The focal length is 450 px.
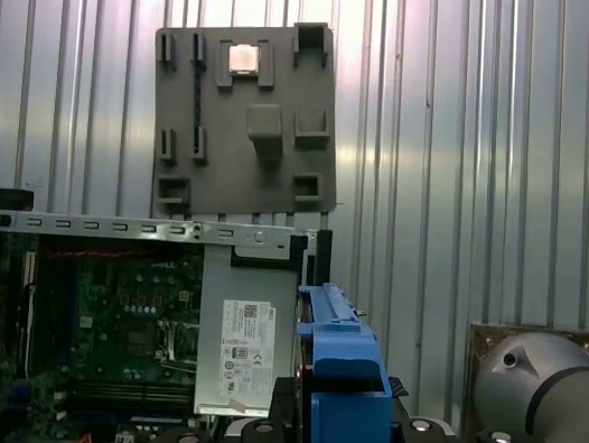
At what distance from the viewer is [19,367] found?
0.425 metres

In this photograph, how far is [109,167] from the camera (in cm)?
52.1

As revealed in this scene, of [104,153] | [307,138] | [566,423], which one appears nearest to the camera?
[566,423]

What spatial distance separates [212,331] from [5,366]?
0.297 meters

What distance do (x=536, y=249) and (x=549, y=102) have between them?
18.1 cm

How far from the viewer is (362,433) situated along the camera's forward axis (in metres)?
0.116

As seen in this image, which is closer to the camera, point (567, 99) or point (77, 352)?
point (77, 352)

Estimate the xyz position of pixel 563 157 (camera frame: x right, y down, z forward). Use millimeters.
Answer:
(329, -78, 530)

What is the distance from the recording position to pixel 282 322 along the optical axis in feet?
1.179

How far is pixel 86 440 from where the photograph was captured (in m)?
0.459

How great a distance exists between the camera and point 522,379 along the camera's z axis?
451mm

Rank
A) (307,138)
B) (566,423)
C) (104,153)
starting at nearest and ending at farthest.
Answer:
(566,423) < (307,138) < (104,153)

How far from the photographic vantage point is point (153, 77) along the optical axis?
1.730ft

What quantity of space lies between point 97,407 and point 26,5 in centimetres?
47.2

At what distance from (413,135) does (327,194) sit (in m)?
0.127

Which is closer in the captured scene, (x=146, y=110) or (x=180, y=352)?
(x=180, y=352)

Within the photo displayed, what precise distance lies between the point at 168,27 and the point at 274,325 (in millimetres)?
375

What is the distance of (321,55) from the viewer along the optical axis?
517 mm

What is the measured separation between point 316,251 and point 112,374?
0.984ft

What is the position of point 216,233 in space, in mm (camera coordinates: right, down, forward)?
(-61, 10, 349)

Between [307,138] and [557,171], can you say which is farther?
[557,171]

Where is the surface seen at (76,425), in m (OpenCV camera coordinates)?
(-0.238, 0.223, 0.484)

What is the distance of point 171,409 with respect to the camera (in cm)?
48.5
